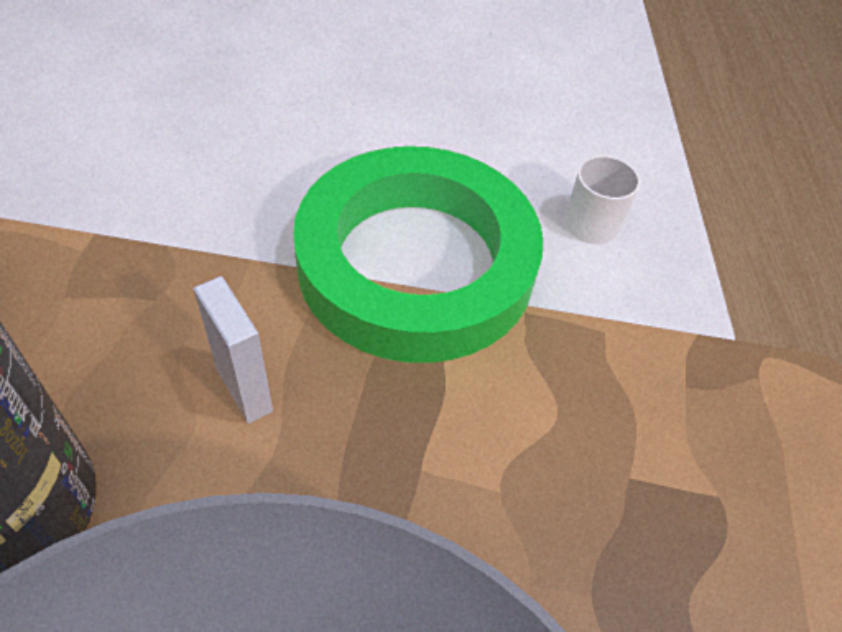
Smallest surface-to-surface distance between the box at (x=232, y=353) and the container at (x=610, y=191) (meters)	0.176 m
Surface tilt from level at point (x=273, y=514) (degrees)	64°
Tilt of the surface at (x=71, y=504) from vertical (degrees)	0°
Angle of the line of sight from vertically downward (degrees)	37°
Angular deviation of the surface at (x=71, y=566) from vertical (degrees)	27°
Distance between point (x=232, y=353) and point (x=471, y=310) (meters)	0.105 m
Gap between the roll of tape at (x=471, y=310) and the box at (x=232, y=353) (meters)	0.039 m
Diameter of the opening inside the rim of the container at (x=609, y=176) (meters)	0.028 m
